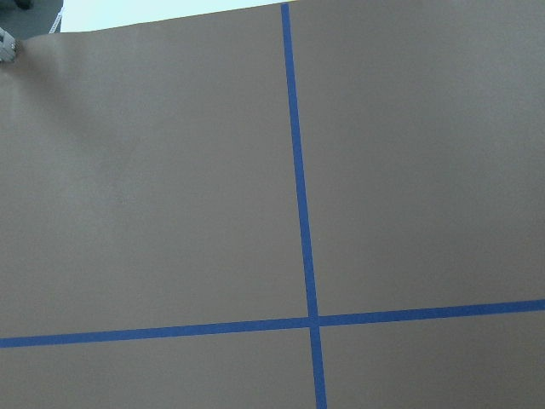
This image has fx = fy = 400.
The camera's distance to the spot at pixel (103,53) comes out to 52 cm.
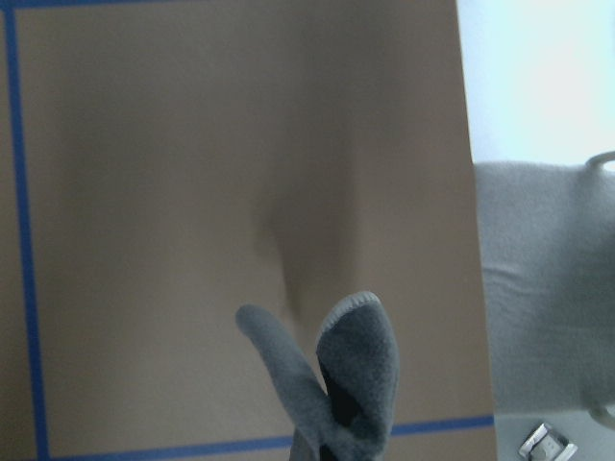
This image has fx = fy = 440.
The camera's distance to the spot at pixel (214,177) comes out to 40 cm.
